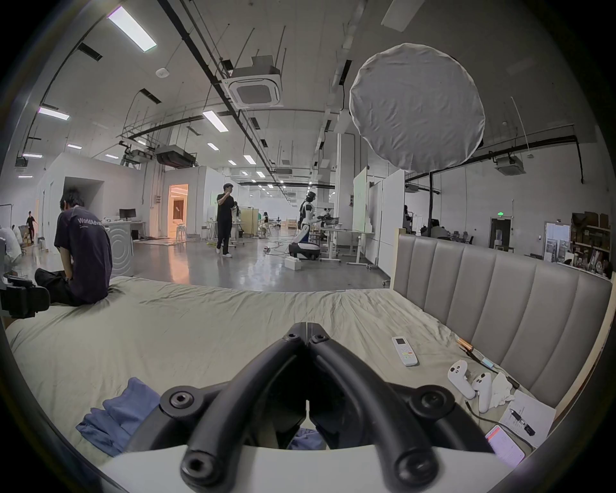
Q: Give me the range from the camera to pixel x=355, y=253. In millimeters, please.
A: ~5049 mm.
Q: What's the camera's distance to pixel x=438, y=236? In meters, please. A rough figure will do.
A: ~2.98 m.
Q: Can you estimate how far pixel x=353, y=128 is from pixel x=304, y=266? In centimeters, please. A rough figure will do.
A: ~512 cm.
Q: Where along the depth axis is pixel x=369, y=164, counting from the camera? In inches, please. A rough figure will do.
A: ~237 in.
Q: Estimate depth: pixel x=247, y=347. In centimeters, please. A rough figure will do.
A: ~50 cm.
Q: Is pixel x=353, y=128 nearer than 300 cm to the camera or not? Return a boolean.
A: False
